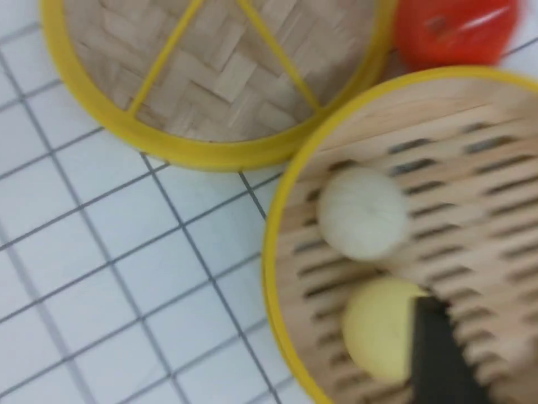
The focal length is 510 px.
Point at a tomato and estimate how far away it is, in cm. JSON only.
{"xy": [454, 28], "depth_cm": 27.5}
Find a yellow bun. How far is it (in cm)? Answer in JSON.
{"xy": [377, 331], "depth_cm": 25.8}
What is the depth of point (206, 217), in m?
0.31
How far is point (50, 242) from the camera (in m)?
0.30
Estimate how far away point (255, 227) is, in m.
0.32
